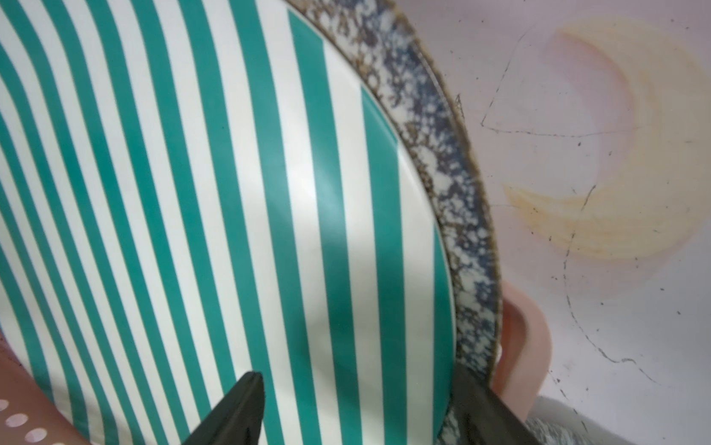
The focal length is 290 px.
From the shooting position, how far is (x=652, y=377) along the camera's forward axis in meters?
0.18

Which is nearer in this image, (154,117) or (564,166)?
(154,117)

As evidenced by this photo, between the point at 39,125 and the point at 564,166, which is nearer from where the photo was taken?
the point at 39,125

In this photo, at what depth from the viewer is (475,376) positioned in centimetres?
8.8

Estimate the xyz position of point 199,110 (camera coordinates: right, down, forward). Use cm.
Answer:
(-5.0, -3.3, 9.1)

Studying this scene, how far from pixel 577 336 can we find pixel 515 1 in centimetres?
21.0

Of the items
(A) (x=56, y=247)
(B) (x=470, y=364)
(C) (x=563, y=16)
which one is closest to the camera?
(B) (x=470, y=364)

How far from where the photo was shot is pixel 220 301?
4.59 inches

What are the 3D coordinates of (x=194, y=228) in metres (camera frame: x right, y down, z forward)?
(-0.061, 0.002, 0.108)

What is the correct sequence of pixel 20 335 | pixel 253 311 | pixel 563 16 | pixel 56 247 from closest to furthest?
1. pixel 253 311
2. pixel 56 247
3. pixel 20 335
4. pixel 563 16

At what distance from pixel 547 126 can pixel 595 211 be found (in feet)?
0.20

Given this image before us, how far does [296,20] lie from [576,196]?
7.74 inches

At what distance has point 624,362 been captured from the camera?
17.7 centimetres

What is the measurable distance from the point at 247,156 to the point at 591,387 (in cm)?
23.0

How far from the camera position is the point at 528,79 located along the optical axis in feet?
0.63

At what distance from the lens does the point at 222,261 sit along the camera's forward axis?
0.11 meters

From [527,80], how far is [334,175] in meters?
0.18

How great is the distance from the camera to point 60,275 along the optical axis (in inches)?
5.61

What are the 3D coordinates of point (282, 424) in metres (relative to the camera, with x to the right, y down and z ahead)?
(-0.033, 0.084, 0.127)

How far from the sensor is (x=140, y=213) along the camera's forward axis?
114mm

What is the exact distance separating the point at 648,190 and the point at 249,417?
0.825ft

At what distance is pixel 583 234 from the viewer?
18.4cm
